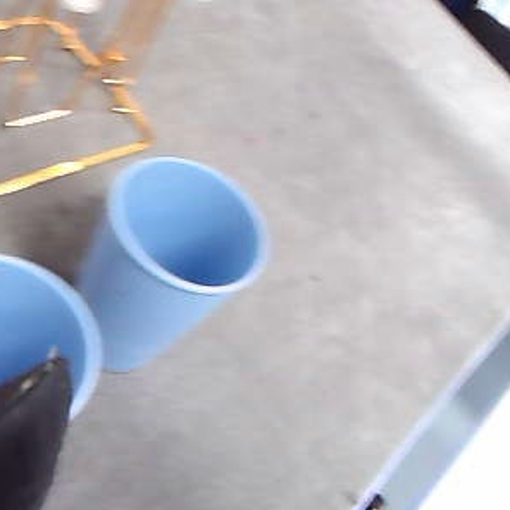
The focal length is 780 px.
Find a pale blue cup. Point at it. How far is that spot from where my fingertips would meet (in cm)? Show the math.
Where the fingertips would meet: pixel (334, 379), depth ~ 13.3 cm
Pale blue cup: pixel (178, 242), depth ~ 44.4 cm
Ahead = object depth - fingertip depth = 44.4 - 13.3 = 31.1 cm
Right of the fingertips ~ -8.9 cm
Down from the fingertips ~ -1.5 cm
Total distance = sqrt(ahead**2 + right**2 + down**2) = sqrt(31.1**2 + (-8.9)**2 + (-1.5)**2) = 32.4 cm
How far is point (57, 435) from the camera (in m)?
0.126
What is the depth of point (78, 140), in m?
0.532
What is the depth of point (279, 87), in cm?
70.1
